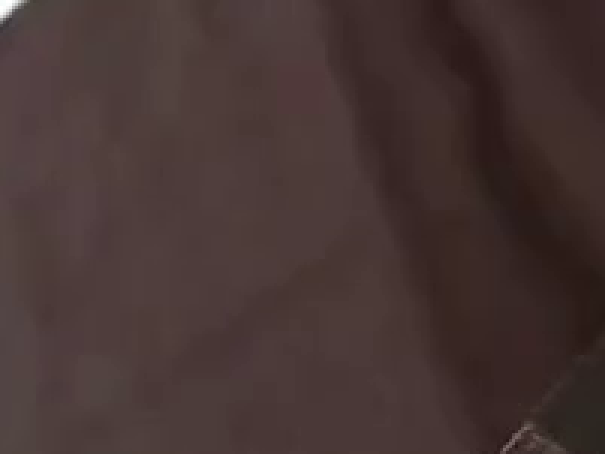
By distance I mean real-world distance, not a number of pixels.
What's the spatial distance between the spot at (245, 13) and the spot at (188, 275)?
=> Close to 0.065 m.
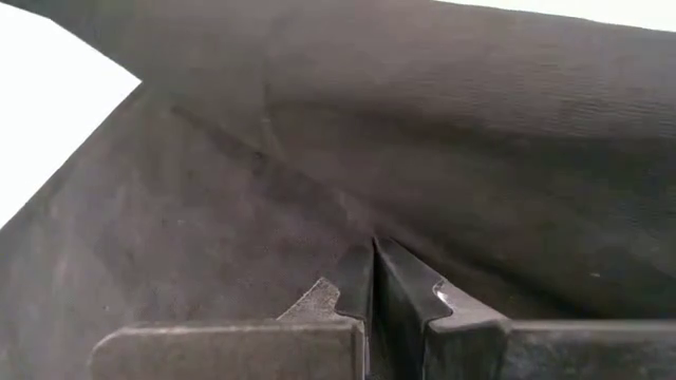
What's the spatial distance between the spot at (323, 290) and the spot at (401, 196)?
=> Close to 0.052 m.
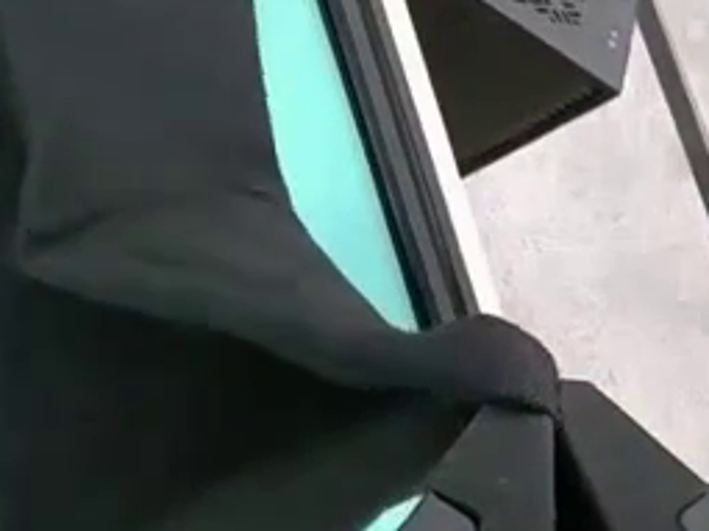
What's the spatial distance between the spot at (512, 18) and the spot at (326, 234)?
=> Close to 0.526 m.
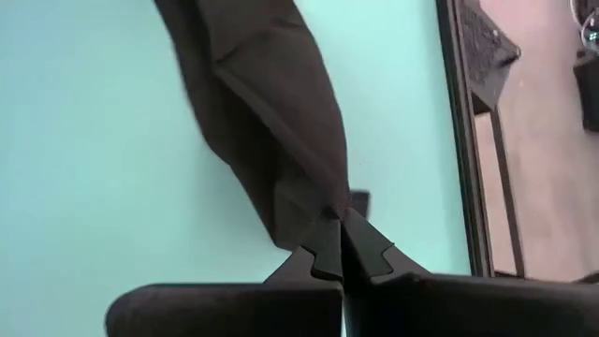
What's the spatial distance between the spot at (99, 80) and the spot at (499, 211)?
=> Close to 1.896 m.
